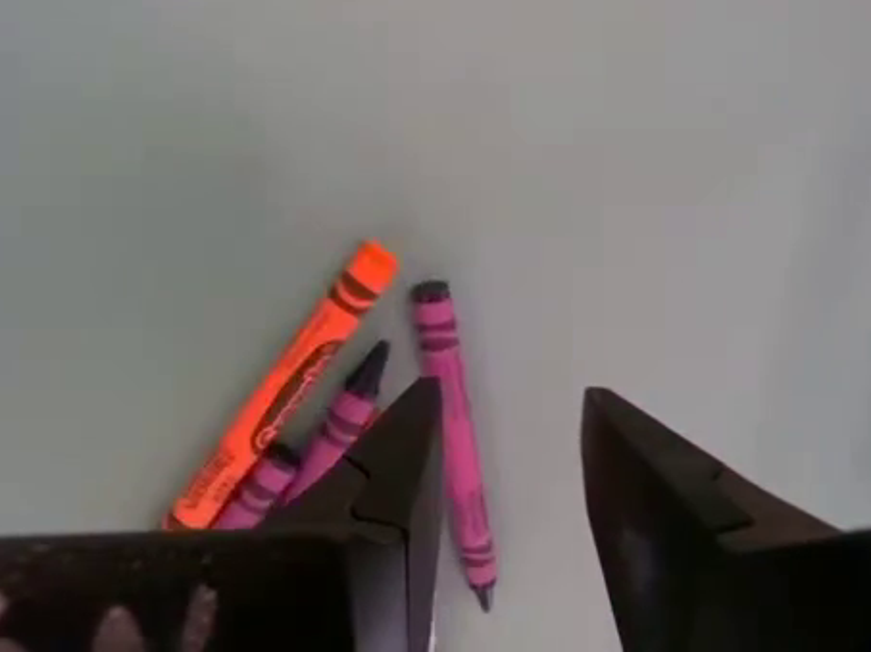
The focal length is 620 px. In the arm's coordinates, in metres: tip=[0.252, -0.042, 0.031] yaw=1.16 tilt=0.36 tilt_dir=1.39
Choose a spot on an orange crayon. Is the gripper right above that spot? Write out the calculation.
Orange crayon: at (287, 387)
Where the gripper would land: (448, 351)
Gap right in the image ≈ -0.036 m
Gap up in the image ≈ -0.003 m
Image right, in the arm's axes = (cos(yaw), sin(yaw)) = (cos(1.16), sin(1.16)) = (0.399, 0.917)
Image up, in the arm's axes = (-sin(yaw), cos(yaw)) = (-0.917, 0.399)
Move = gap right × image right + gap up × image up = -0.036 × (0.399, 0.917) + (-0.003) × (-0.917, 0.399) = (-0.012, -0.034) m
New position = tip + move = (0.252, -0.042) + (-0.012, -0.034) = (0.240, -0.076) m
Distance to move = √((-0.012)² + (-0.034)²) = 0.036 m
Lined up (within 0.02 m)? 0.036 ≥ 0.02, so no
